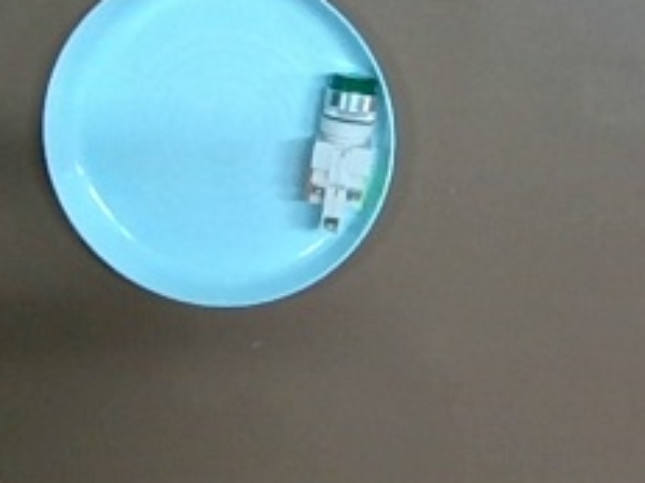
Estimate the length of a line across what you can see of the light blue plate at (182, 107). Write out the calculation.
True size: about 18.6 cm
Edge pixels: (43, 134), (395, 134)
Apparent size = 395 - 43 = 352 px
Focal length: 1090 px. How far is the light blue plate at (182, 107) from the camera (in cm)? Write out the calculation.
Depth = focal length * true size / apparent size = 1090 * 18.6 / 352 = 57.6 cm
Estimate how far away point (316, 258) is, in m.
0.591
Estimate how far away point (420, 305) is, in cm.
60.9
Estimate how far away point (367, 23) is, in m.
0.577
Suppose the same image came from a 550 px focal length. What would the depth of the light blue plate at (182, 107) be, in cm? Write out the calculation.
Depth = focal length * true size / apparent size = 550 * 18.6 / 352 = 29.1 cm
